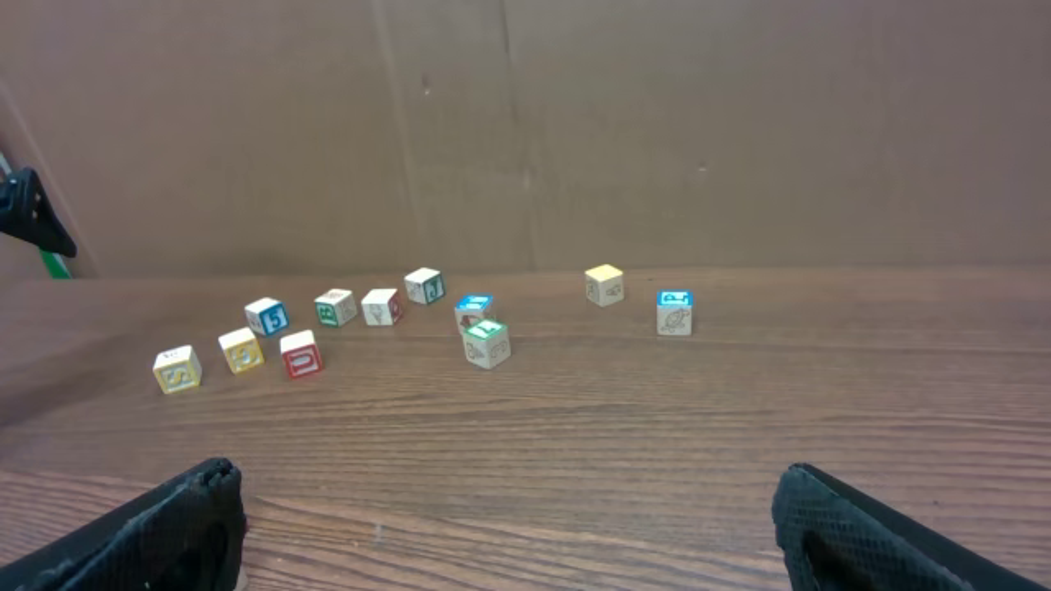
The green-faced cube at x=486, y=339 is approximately 39 millimetres in width.
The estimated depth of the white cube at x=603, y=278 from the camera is 532 millimetres.
